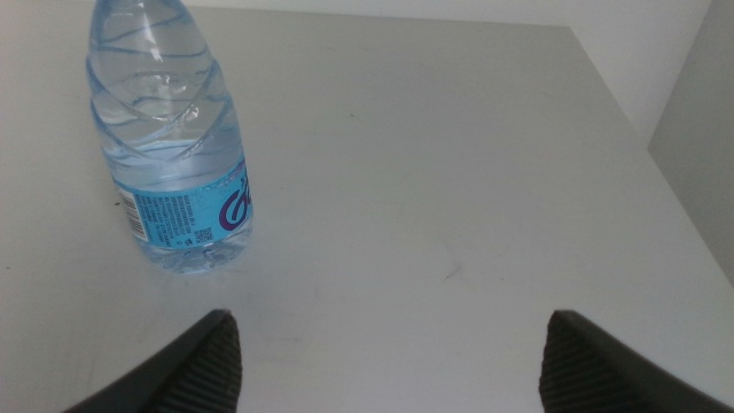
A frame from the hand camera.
sideways and up-down gripper shift to the bottle @ (164, 116): Left: 9 centimeters, up: 3 centimeters.
the bottle @ (164, 116) camera distance: 22 centimeters.
